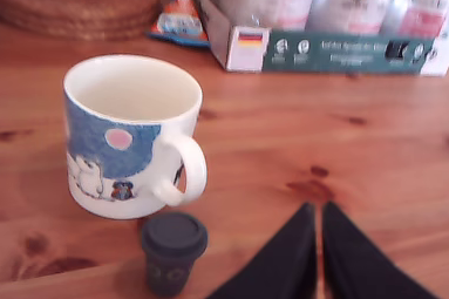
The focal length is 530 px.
I'm about to grab the grey coffee capsule near <174, 251>. How wide is it in mm? Just the number. 31
Actual length of the grey coffee capsule near <174, 251>, please. Use mm. Just the number. 47
Between the grey coffee capsule near <174, 251> and the blue coffee cup near <133, 135>, how far is it in mm? Just the number. 71
